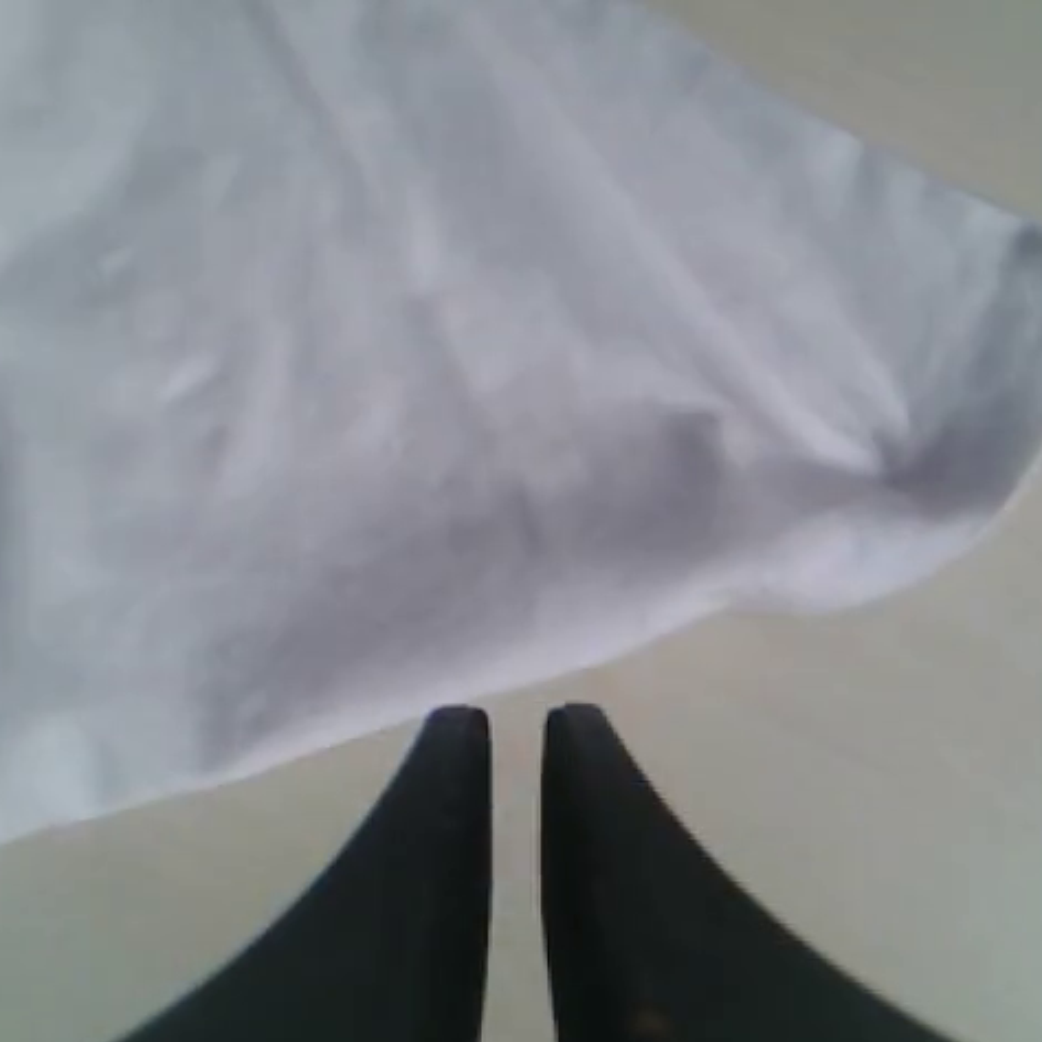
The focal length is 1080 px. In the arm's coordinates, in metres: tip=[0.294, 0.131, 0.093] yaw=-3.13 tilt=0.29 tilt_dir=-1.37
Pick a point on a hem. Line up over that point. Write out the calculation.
Hem: at (471, 662)
Spot straight below the gripper: (534, 607)
Offset right in the image ≈ -0.013 m
Offset up in the image ≈ -0.012 m
Image right, in the arm's axes = (cos(yaw), sin(yaw)) = (cos(-3.13), sin(-3.13)) = (-1.000, -0.012)
Image up, in the arm's axes = (-sin(yaw), cos(yaw)) = (0.012, -1.000)
Move = offset right * image right + offset up * image up = -0.013 * (-1.000, -0.012) + (-0.012) * (0.012, -1.000) = (0.013, 0.012) m
Target = tip + move = (0.294, 0.131) + (0.013, 0.012) = (0.307, 0.143) m
Length of the move = sqrt(0.013^2 + 0.012^2) = 0.018 m
Lined up before moving (within 0.02 m)? 0.018 < 0.02, so yes
